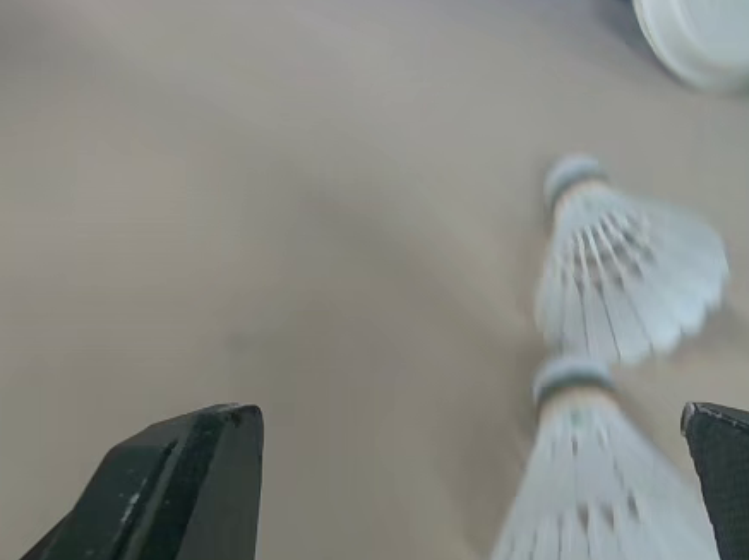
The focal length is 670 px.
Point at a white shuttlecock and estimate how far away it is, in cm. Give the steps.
Pixel: (636, 269)
Edges: (546, 256), (727, 271)
Apparent span = √((727 - 546)² + (271 - 256)²) = 182 px
True span ≈ 5.9 cm
Depth = focal length · true span / apparent span = 670 · 5.9 / 182 = 21.7 cm
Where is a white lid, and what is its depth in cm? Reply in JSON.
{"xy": [724, 12], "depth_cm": 30.6}
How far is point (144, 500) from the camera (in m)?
0.07
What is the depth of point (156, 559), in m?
0.06
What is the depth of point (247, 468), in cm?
9.1
